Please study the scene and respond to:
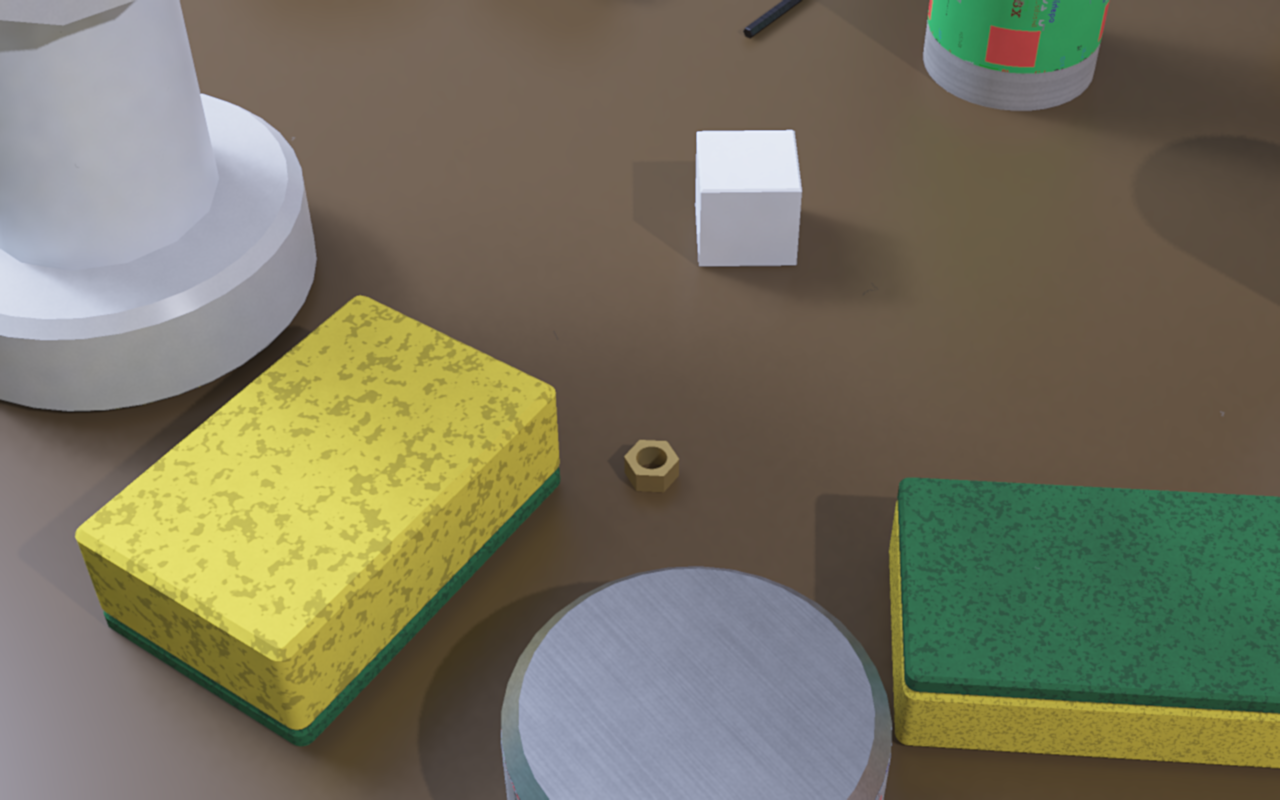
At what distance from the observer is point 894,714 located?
1.342 feet

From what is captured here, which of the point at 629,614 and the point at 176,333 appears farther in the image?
the point at 176,333

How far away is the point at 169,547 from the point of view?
40.3cm

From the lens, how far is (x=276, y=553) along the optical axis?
40.1 centimetres

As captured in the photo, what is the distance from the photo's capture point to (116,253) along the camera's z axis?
1.558 feet

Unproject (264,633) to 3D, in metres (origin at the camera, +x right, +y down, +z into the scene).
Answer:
(-0.084, 0.052, 0.385)

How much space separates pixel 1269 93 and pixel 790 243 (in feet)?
0.64

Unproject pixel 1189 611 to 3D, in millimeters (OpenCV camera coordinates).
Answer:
(127, 49, 398)

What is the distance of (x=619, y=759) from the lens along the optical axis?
362mm

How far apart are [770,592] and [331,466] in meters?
0.11

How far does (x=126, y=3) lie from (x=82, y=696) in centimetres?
17.3

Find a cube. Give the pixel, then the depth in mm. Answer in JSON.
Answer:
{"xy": [747, 198], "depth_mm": 510}

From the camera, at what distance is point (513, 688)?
37.8 cm

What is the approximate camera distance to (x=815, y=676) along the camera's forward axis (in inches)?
14.84

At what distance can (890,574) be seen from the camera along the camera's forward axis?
43.8 centimetres

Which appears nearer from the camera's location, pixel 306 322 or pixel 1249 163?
pixel 306 322

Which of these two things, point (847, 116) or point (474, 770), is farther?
point (847, 116)
